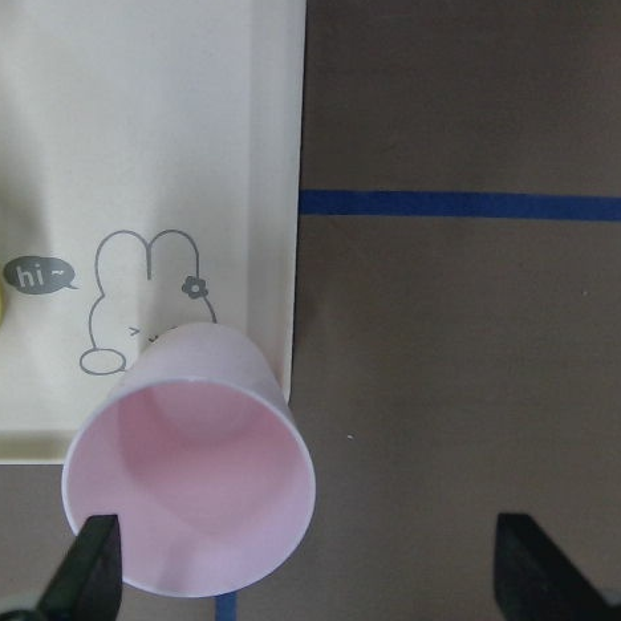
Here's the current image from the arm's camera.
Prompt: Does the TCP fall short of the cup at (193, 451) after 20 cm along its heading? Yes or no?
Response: no

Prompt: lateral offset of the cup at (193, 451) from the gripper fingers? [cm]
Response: Lining my fingers up with the cup at (193, 451) takes a sideways move of 4.5 cm left.

